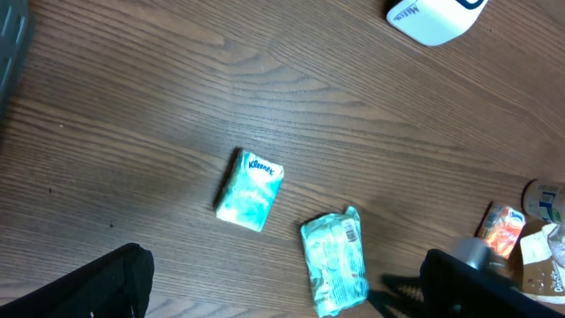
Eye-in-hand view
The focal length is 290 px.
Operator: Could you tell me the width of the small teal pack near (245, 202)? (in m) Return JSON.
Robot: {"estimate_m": 0.051}
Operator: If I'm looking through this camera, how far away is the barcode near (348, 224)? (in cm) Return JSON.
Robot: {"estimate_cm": 34.4}
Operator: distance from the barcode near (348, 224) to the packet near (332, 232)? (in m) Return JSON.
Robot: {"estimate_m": 0.023}
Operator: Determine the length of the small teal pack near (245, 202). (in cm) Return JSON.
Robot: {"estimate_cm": 7.2}
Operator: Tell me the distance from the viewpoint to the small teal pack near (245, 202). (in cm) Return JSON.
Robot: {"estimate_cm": 29.6}
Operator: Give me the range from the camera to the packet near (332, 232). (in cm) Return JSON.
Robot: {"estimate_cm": 33.5}
